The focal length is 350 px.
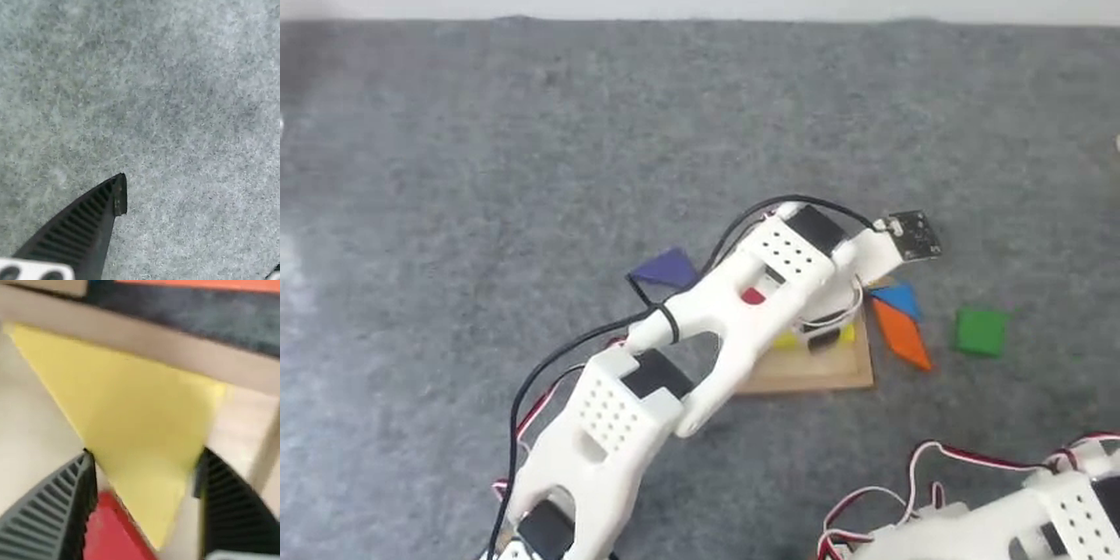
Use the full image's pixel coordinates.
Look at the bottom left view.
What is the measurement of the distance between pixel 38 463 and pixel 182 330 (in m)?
0.067

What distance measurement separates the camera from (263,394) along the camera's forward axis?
0.113 metres

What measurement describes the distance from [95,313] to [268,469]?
3.13 inches

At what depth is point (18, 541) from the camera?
0.084m

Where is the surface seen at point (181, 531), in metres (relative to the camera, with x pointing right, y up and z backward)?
(0.016, -0.043, -0.139)

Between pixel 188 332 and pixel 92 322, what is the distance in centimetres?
2.9

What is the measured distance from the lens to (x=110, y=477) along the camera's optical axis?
0.122 m

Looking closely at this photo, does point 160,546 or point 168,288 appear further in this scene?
point 160,546

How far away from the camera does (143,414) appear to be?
11.3cm

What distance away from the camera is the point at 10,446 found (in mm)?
123

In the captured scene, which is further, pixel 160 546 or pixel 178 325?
pixel 160 546

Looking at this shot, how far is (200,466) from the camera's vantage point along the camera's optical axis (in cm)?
11.3

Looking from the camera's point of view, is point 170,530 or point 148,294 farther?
point 170,530

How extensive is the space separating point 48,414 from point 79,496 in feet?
0.103

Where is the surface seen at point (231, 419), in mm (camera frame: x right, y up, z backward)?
(31, 0, -118)

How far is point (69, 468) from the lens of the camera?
11.0 cm

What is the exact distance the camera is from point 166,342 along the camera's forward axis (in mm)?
103
